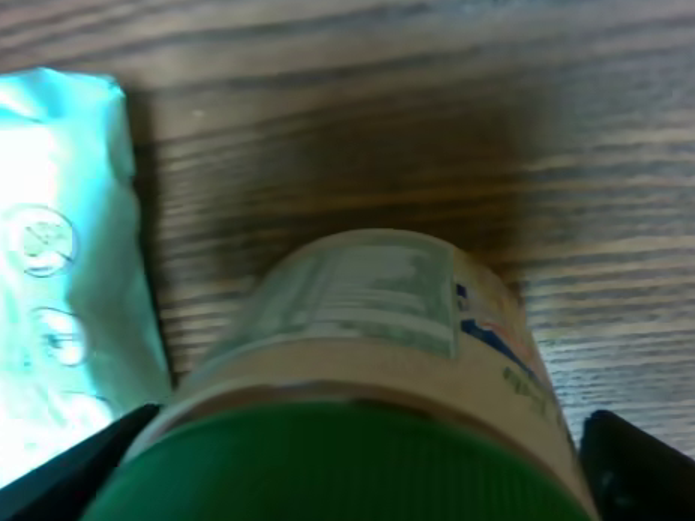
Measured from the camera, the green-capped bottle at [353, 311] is sixty-five millimetres away.
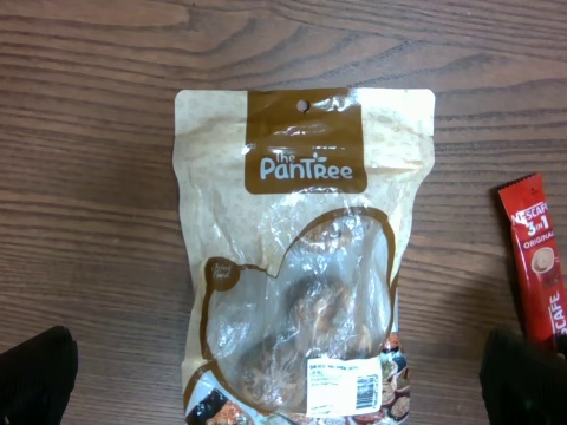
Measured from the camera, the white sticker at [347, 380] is two hundred thirty-six millimetres away.
